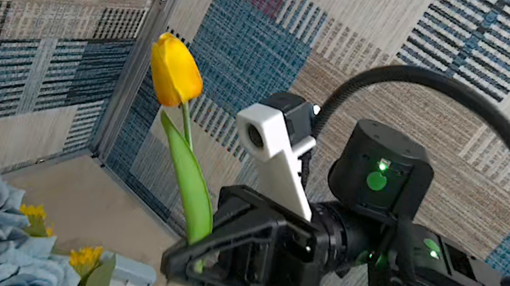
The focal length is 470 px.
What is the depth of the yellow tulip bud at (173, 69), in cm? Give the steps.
Actual size ~ 4.2 cm
Edges: (162, 35), (184, 101)
Size in pixels = sqrt((184 - 162)**2 + (101 - 35)**2) = 70 px
Distance = focal length * actual size / size in pixels = 470 * 4.2 / 70 = 28.2 cm
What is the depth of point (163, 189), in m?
1.01
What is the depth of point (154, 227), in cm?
91.4
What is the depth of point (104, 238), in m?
0.83
